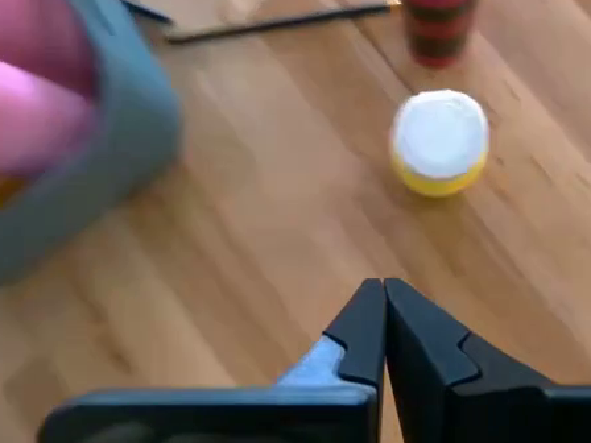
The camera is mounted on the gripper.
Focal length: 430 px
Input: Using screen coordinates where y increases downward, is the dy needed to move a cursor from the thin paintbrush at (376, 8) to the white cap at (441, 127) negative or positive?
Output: Positive.
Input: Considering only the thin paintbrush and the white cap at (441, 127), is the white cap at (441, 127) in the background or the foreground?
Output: The foreground.
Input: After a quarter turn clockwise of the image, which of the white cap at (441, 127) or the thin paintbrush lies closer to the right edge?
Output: The thin paintbrush.
